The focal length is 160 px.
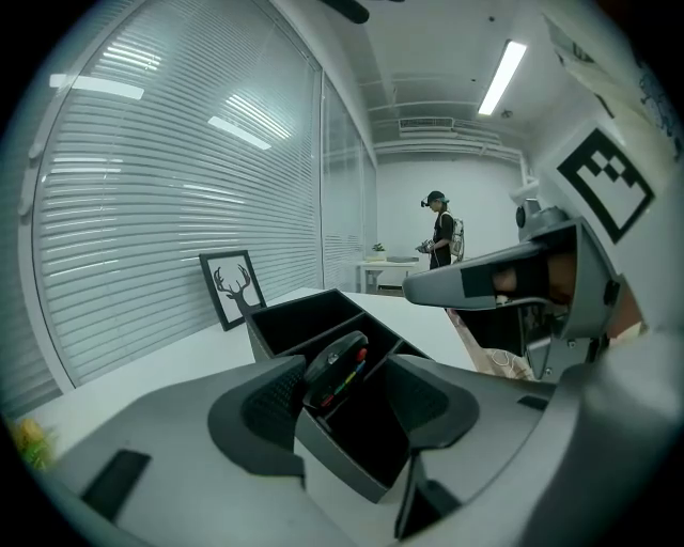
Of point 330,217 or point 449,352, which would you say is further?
point 330,217

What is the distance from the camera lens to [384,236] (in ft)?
9.683

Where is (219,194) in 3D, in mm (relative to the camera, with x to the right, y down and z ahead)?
(-364, -232, 379)

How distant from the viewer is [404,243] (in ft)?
9.468

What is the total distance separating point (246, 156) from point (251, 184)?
0.103m

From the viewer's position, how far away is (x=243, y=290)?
1.360 ft

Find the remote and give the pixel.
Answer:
(337, 370)

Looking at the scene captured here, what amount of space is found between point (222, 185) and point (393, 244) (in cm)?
288.5

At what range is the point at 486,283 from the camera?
0.083 m

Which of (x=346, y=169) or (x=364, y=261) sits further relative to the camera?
(x=364, y=261)

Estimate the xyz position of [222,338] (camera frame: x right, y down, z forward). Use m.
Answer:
(-0.288, 0.155, 0.318)

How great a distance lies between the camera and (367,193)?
209.4cm

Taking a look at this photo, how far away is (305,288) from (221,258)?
1.371ft

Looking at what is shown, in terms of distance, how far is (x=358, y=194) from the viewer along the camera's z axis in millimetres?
1686

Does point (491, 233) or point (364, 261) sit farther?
point (491, 233)

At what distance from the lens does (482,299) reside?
83 mm

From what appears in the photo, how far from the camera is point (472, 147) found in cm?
192.8

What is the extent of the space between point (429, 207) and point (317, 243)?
2.683 meters
